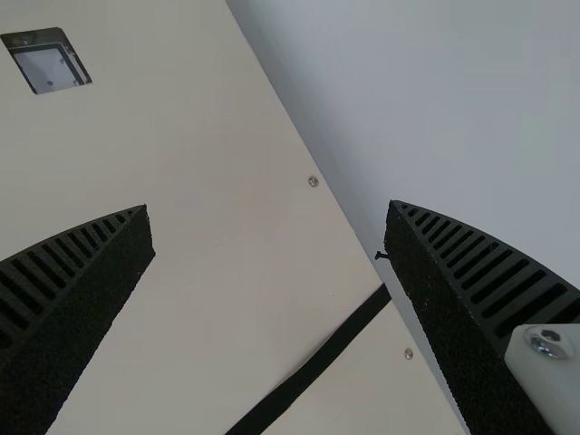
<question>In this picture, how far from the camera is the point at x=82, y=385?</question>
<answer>I'd estimate 28.5 cm.</answer>
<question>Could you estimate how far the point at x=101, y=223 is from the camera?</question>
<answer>About 10.2 cm.</answer>
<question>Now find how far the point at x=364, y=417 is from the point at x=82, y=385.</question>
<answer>I'd say 29.7 cm.</answer>
